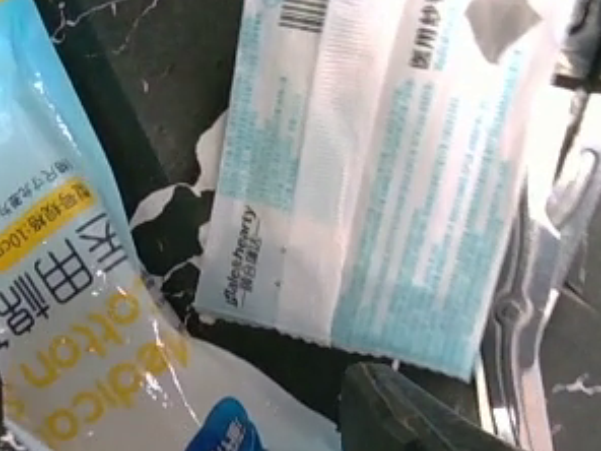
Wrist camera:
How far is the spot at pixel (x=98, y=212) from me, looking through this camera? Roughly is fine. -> 15 centimetres
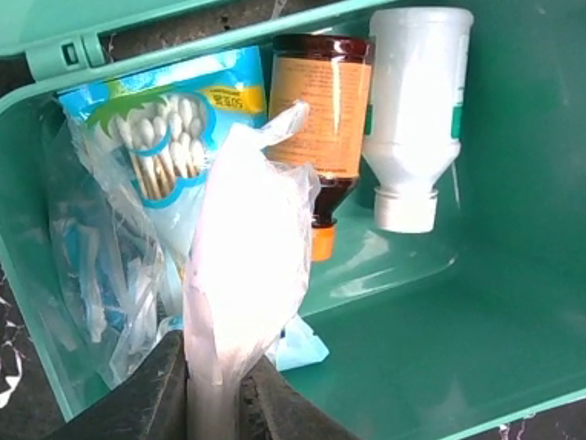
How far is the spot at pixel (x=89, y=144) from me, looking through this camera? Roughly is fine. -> 24 centimetres
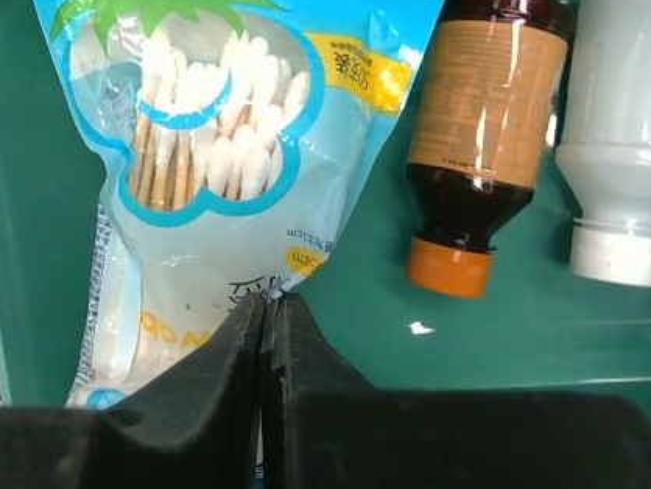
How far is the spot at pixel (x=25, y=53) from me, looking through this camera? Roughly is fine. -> 17 centimetres
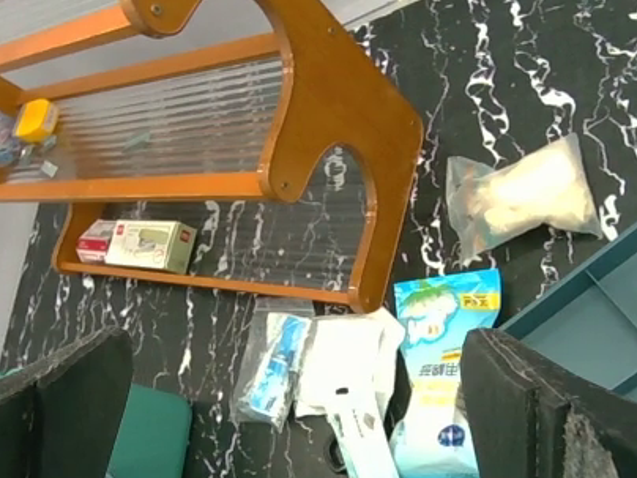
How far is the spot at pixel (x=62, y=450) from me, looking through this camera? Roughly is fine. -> 11 centimetres
